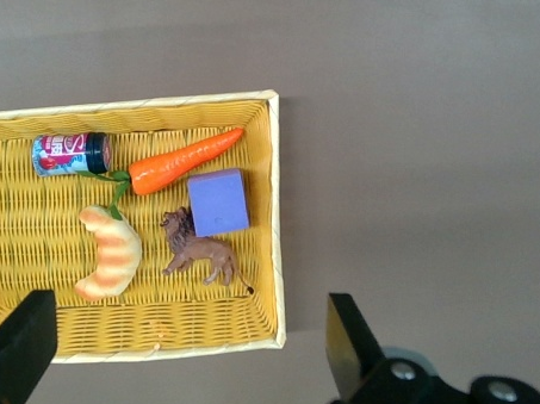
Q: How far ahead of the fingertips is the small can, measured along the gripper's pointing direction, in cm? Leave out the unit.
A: 35.1
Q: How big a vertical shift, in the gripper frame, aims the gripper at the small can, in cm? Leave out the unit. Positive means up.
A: 0.1
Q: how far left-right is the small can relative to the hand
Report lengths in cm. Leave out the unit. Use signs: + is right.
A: -14.6
